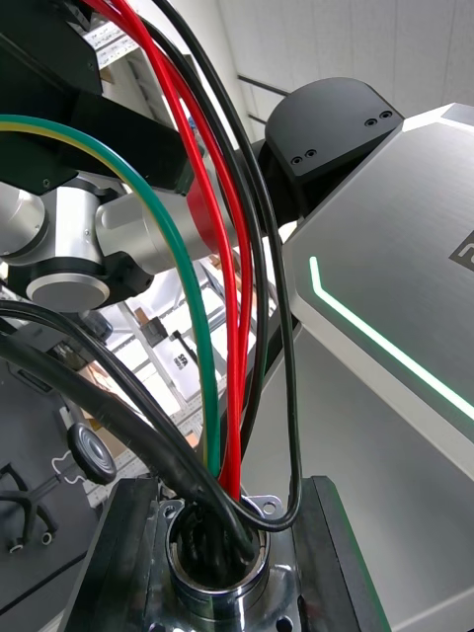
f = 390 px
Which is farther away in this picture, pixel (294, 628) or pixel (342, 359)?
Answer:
My answer is pixel (342, 359).
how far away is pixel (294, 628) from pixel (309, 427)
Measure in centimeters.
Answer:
Estimated: 12.5 cm.
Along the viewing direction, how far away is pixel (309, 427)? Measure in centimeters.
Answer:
Pixel (309, 427) sits about 19.9 cm away.
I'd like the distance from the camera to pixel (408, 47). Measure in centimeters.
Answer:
227.2 cm from the camera.
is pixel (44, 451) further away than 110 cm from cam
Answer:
yes
